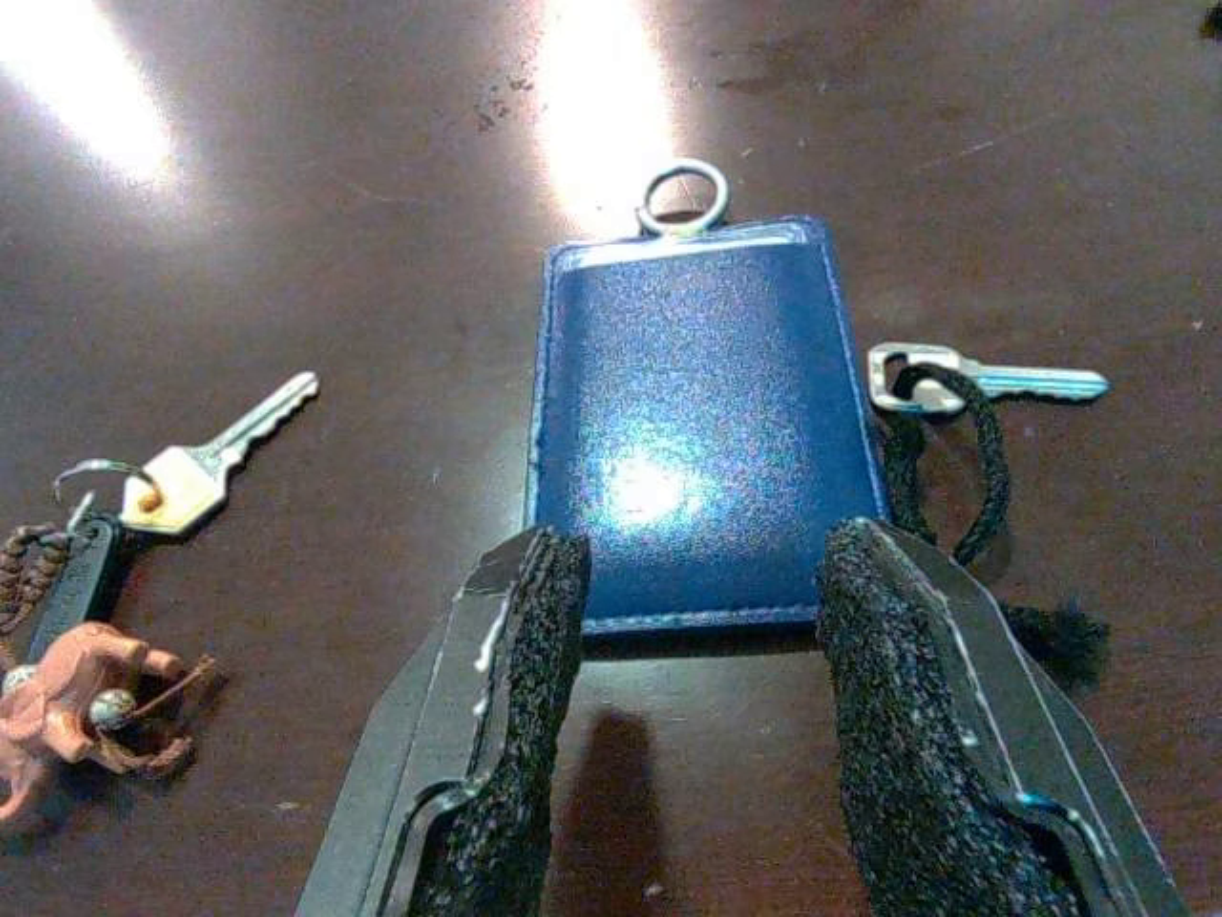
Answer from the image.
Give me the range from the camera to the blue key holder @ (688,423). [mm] about 158 mm
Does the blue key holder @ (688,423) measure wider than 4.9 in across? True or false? false
